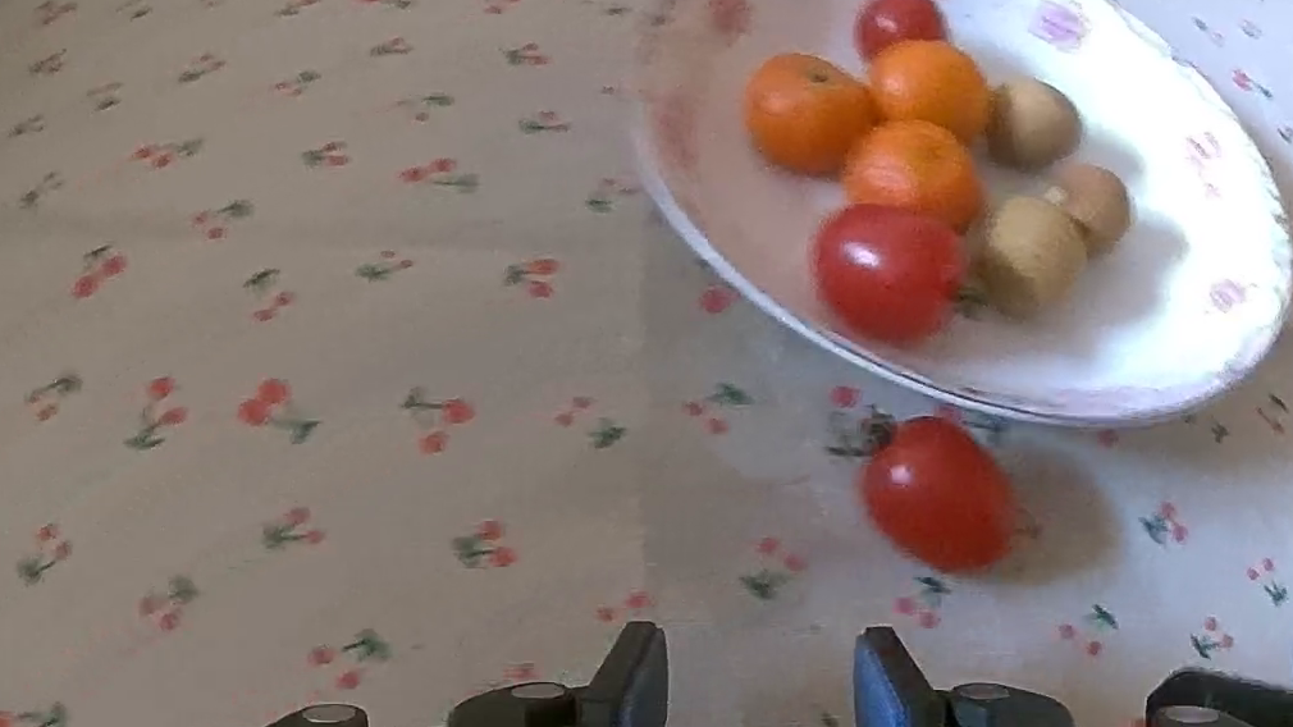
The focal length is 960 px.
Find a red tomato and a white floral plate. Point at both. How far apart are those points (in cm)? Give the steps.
Red tomato: pixel (886, 265), depth ~ 20.3 cm
White floral plate: pixel (1164, 323), depth ~ 23.7 cm
Offset in the image plane ~ 8.0 cm
Depth offset = 23.7 - 20.3 = 3.4 cm
Total distance = sqrt(offset in the image plane**2 + depth offset**2) = sqrt(8.0**2 + 3.4**2) = 8.7 cm
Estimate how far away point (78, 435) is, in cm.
17.4
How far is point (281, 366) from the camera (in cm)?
19.5
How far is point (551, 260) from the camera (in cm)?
22.4
